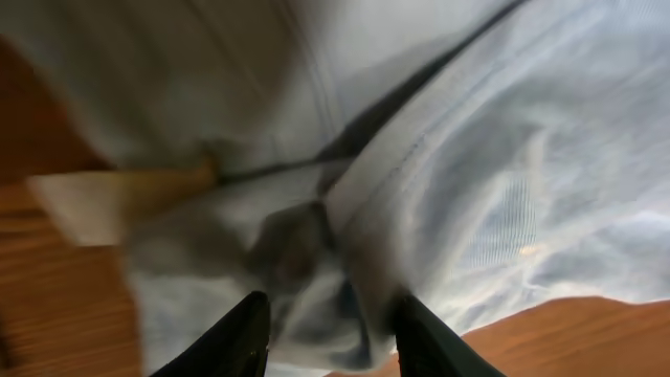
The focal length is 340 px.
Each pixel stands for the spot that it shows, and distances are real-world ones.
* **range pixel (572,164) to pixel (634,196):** 34 millimetres.
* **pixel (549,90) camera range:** 102 millimetres.
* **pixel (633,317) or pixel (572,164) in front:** Pixel (572,164).
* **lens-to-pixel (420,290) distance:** 128 millimetres.
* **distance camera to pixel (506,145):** 108 millimetres.
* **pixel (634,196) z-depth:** 127 millimetres.
